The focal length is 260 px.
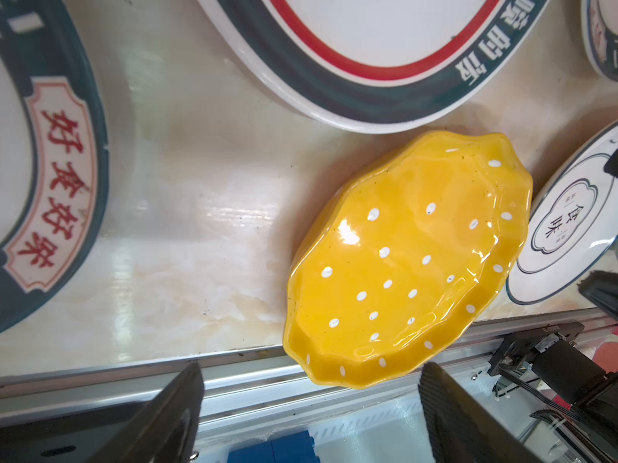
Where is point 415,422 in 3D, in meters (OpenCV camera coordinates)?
(0.146, 0.245, 0.357)

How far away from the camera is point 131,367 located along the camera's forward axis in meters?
0.16

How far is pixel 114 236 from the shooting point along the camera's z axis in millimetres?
121

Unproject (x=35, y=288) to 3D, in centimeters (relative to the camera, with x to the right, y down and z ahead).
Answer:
(-10.8, 2.1, 10.4)

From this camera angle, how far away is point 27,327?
126mm

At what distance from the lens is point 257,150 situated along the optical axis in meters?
0.12

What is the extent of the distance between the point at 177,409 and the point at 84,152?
3.37 inches

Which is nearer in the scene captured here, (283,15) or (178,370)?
(283,15)

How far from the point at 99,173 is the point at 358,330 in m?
0.19

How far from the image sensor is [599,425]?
30.0 centimetres

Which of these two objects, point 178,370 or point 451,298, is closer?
point 178,370

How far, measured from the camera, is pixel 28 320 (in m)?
0.12

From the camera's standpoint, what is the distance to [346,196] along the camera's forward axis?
0.428 ft

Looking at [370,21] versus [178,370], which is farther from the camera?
[178,370]

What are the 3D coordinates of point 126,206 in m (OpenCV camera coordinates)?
(-0.081, -0.010, 0.117)

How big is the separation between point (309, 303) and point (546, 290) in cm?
28.8

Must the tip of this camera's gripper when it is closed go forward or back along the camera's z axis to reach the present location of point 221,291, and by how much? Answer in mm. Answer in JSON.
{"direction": "forward", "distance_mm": 60}

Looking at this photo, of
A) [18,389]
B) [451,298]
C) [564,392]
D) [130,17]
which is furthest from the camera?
[564,392]

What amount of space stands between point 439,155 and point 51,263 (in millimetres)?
192

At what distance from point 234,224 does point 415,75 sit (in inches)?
4.54

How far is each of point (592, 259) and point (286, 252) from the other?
356 mm

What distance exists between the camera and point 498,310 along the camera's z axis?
0.983 feet

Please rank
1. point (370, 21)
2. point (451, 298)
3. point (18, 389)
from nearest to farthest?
point (370, 21) → point (18, 389) → point (451, 298)

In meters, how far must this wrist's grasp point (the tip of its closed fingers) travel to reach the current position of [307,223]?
0.08

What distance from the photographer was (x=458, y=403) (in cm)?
7.2

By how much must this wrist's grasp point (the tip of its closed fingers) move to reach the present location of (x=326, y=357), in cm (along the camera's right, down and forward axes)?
(1.3, 4.1, 10.6)

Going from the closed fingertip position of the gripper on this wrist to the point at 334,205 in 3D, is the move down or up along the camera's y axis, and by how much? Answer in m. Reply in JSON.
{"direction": "up", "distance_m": 0.063}
